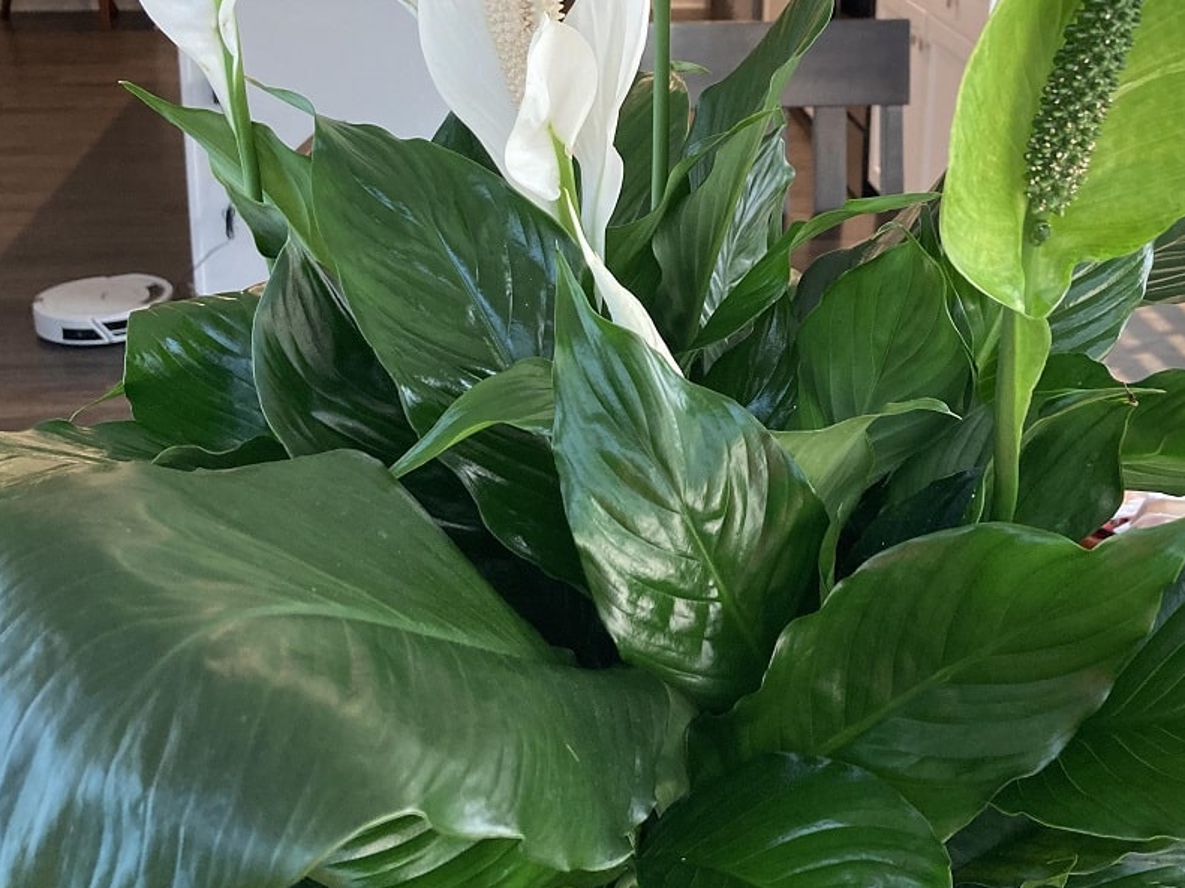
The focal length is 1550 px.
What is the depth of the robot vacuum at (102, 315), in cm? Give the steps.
Edge pixels: (31, 308), (173, 295)
Physical span ≈ 30.8 cm
Span in the image = √((173 − 31)² + (308 − 295)²) = 143 px
Depth = focal length × physical span ÷ span in the image = 1550 × 30.8 ÷ 143 = 333.8 cm
